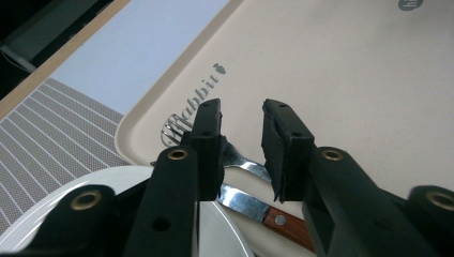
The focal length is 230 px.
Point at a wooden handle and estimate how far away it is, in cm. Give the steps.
Pixel: (292, 228)
Edge pixels: (287, 238), (298, 218)
Apparent span = sqrt((298 - 287)^2 + (238 - 218)^2) = 23 px
Actual span ≈ 1.3 cm
Depth = focal length * actual span / apparent span = 230 * 1.3 / 23 = 13.0 cm
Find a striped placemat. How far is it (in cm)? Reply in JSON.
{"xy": [59, 127], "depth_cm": 26.8}
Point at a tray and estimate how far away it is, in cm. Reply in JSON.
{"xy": [352, 61], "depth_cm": 20.1}
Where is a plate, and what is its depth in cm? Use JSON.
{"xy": [224, 243], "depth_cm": 12.5}
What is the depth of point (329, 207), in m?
0.063
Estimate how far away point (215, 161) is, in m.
0.088
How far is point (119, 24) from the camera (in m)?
0.366
